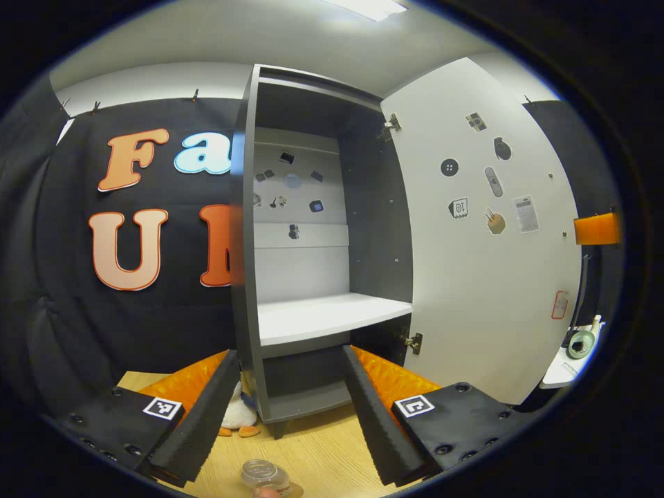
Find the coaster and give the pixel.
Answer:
(294, 490)

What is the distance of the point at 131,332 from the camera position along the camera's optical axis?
0.478 m

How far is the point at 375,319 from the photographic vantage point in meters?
0.400

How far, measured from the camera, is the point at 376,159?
1.891ft

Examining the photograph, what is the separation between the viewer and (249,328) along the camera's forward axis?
0.899 feet

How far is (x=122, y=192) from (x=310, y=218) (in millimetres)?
693

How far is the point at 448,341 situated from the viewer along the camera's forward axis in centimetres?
36.8

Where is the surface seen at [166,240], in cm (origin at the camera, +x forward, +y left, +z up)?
(56.5, 52.7, 3.4)

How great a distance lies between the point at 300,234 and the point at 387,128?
0.428 meters

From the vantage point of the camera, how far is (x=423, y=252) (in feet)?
1.473

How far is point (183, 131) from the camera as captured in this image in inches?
25.09

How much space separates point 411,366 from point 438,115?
2.088 ft

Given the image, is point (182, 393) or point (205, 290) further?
point (205, 290)

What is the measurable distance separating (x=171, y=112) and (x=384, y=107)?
882 mm

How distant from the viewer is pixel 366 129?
595 mm

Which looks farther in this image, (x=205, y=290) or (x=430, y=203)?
(x=205, y=290)

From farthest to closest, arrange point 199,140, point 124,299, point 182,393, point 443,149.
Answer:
point 199,140, point 124,299, point 443,149, point 182,393

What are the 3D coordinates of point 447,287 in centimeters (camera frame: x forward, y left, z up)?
(39.0, -23.3, -8.3)
